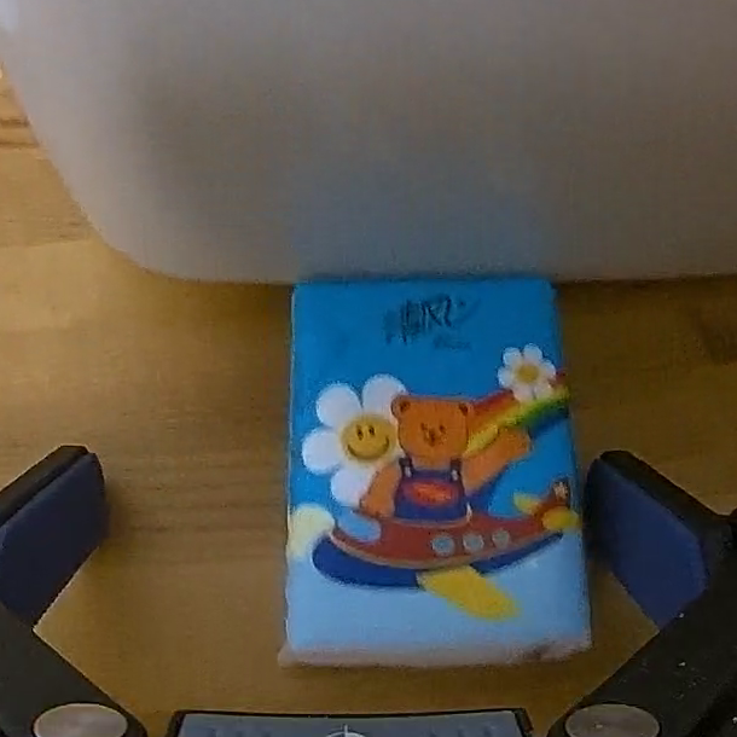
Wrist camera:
In the photo, the tissue box near (434,480) appears, relative to the beige bin near (286,27), more to the right.
The way the beige bin near (286,27) must go, vertically in the frame, to land at the tissue box near (434,480) is down.
